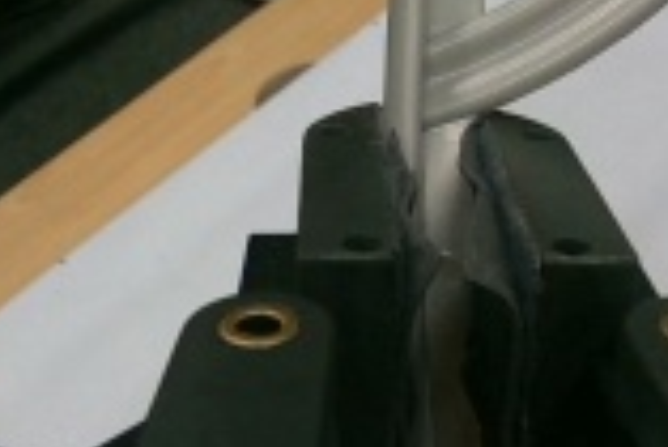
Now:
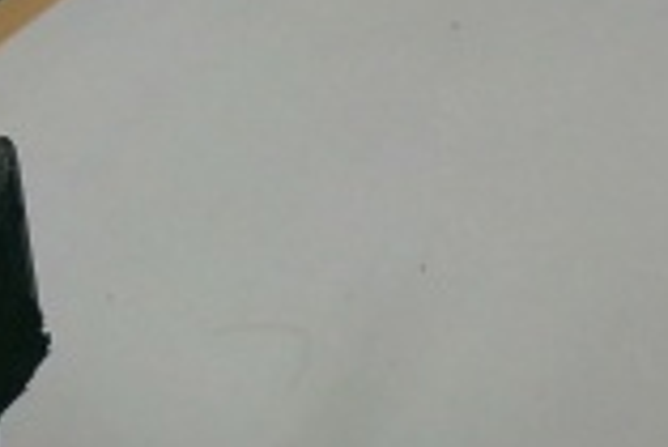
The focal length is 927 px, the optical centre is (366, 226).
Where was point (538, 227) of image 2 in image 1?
out of view
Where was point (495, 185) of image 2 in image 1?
out of view
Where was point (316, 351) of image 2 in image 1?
out of view
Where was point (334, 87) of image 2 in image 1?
hidden
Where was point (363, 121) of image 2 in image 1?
hidden
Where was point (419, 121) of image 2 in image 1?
out of view
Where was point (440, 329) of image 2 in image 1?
out of view
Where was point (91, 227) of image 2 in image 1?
out of view
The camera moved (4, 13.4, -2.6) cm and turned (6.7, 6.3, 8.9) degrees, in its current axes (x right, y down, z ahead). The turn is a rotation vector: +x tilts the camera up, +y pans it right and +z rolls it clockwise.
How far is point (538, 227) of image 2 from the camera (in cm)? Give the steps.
Match in image 1: out of view, so can't triangulate
Estimated depth ≈ 25.8 cm
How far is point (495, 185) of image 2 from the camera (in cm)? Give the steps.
Match in image 1: out of view, so can't triangulate
Estimated depth ≈ 27.6 cm
